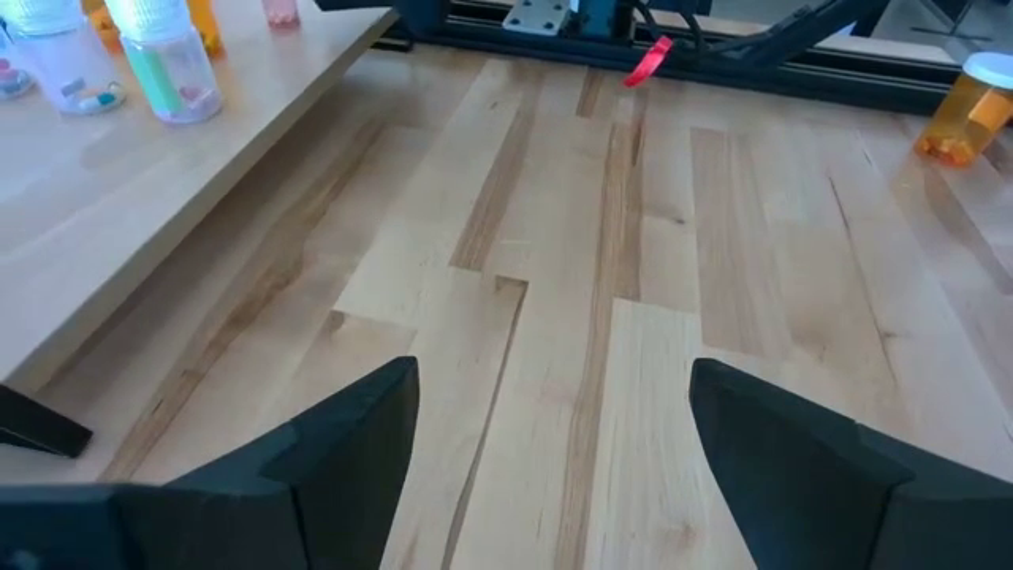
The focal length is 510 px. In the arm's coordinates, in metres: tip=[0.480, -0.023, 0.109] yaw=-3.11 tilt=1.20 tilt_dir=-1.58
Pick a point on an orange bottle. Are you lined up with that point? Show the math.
Orange bottle: pixel (966, 111)
Where the gripper would land, going straight down: (516, 557)
Offset right in the picture ≈ 0.310 m
Offset up in the picture ≈ 0.276 m
Picture right, in the arm's axes = (cos(yaw), sin(yaw)) = (cos(-3.11), sin(-3.11)) = (-1.000, -0.032)
Picture up, in the arm's axes = (-sin(yaw), cos(yaw)) = (0.032, -1.000)
Move = offset right * picture right + offset up * picture up = 0.310 * (-1.000, -0.032) + 0.276 * (0.032, -1.000) = (-0.301, -0.286) m
New position = tip + move = (0.480, -0.023) + (-0.301, -0.286) = (0.179, -0.309) m
Length of the move = sqrt((-0.301)^2 + (-0.286)^2) = 0.415 m
Lined up (within 0.02 m)? 0.415 >= 0.02, so no
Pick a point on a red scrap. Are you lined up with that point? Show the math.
Red scrap: pixel (648, 62)
Where the gripper would land, going straight down: (516, 557)
Offset right in the picture ≈ 0.108 m
Offset up in the picture ≈ 0.373 m
Picture right, in the arm's axes = (cos(yaw), sin(yaw)) = (cos(-3.11), sin(-3.11)) = (-1.000, -0.032)
Picture up, in the arm's axes = (-sin(yaw), cos(yaw)) = (0.032, -1.000)
Move = offset right * picture right + offset up * picture up = 0.108 * (-1.000, -0.032) + 0.373 * (0.032, -1.000) = (-0.096, -0.376) m
New position = tip + move = (0.480, -0.023) + (-0.096, -0.376) = (0.384, -0.399) m
Length of the move = sqrt((-0.096)^2 + (-0.376)^2) = 0.388 m
Lined up (within 0.02 m)? 0.388 >= 0.02, so no
